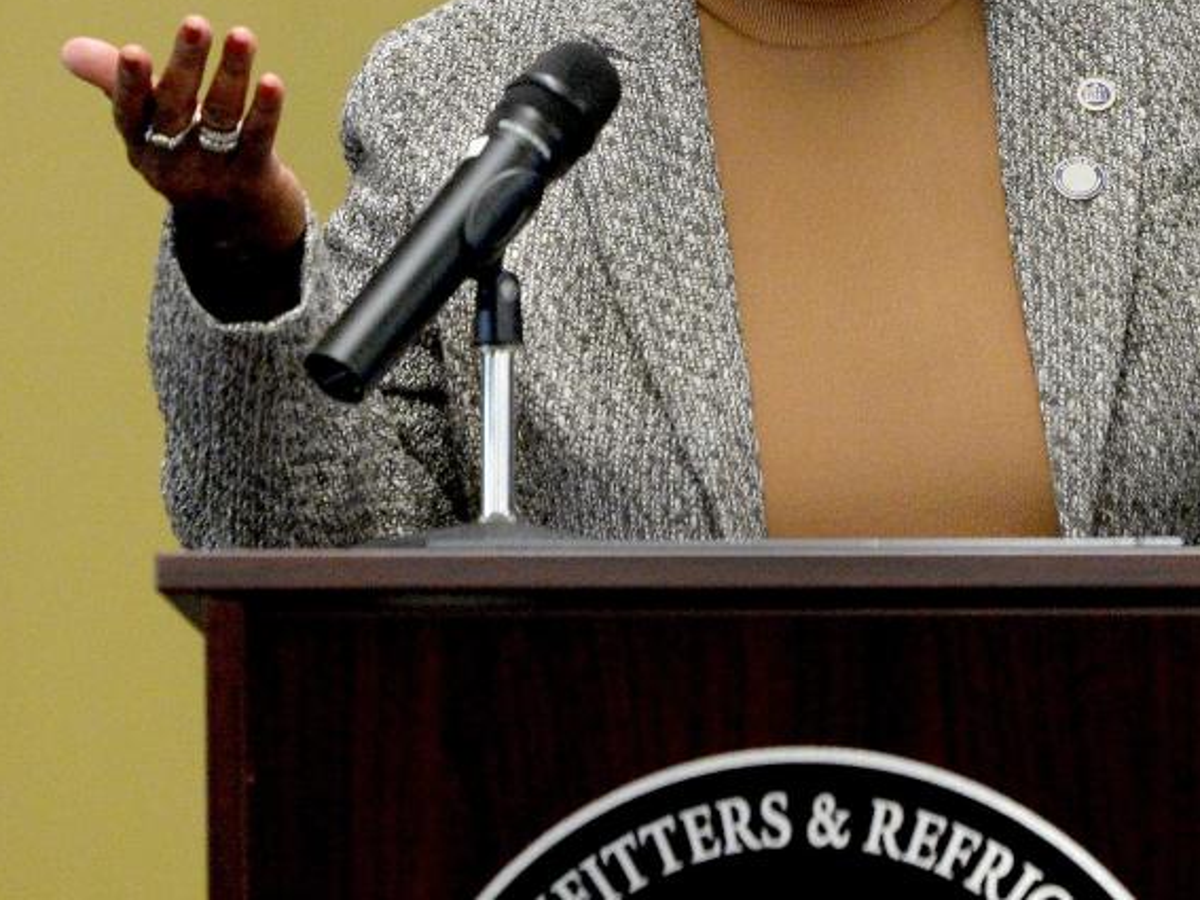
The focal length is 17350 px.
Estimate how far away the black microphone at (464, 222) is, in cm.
829.4
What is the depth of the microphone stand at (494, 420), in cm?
833.2
